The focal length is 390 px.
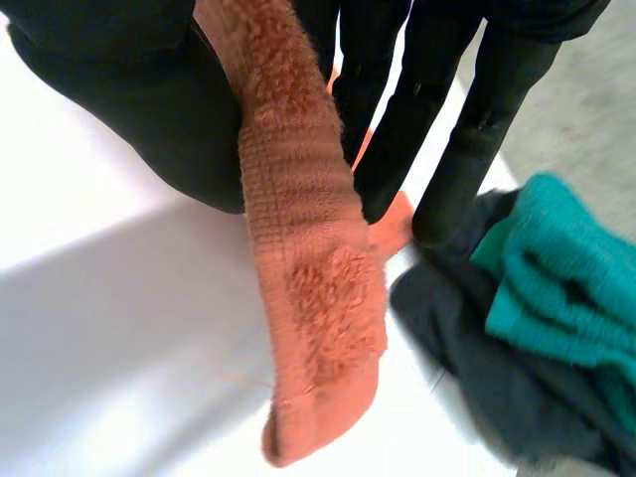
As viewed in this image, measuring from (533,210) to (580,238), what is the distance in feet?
0.130

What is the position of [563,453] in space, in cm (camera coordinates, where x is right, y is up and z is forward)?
(17.6, -15.4, 27.4)

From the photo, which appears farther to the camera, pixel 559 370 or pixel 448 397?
pixel 448 397

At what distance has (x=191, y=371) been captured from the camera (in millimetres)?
215

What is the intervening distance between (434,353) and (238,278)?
0.171m

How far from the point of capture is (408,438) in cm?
30.0

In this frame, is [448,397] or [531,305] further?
[448,397]

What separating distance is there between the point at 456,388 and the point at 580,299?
0.525 ft

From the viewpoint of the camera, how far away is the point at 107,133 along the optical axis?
0.766 ft

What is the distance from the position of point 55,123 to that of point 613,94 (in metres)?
0.689

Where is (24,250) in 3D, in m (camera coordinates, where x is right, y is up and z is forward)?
(-0.139, -0.007, 0.185)

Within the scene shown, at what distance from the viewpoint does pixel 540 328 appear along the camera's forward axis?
255 mm

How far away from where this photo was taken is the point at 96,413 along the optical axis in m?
0.180

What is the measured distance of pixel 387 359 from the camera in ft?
1.034

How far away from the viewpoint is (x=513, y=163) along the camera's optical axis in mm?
677

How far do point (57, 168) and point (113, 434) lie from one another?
13.9cm

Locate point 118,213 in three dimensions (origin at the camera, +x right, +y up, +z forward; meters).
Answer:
(-0.111, 0.013, 0.221)

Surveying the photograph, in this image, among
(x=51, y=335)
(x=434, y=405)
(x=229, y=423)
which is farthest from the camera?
(x=434, y=405)

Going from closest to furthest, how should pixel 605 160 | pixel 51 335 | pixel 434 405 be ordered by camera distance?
1. pixel 51 335
2. pixel 434 405
3. pixel 605 160

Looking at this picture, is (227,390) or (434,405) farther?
(434,405)

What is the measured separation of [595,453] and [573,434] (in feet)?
0.081

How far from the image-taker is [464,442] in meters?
0.339

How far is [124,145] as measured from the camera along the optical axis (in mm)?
237
